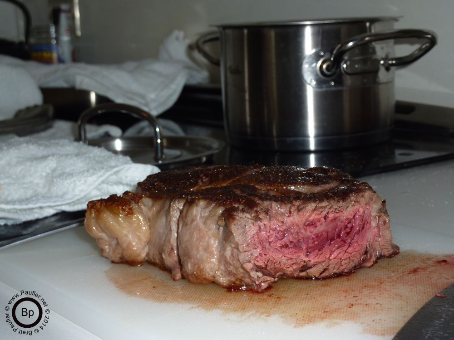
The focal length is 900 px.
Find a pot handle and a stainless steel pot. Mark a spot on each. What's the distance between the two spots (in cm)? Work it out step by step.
Pot handle: at (379, 36), depth ≈ 89.9 cm
Stainless steel pot: at (310, 80), depth ≈ 93.9 cm
Offset in the image plane ≈ 7.6 cm
Depth offset = 93.9 - 89.9 = 4.0 cm
Total distance = √(offset in the image plane² + depth offset²) = √(7.6² + 4.0²) = 8.6 cm
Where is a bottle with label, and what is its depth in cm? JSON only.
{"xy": [63, 32], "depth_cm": 155.6}
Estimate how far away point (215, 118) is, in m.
1.272
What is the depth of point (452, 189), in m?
0.853
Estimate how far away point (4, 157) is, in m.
0.826
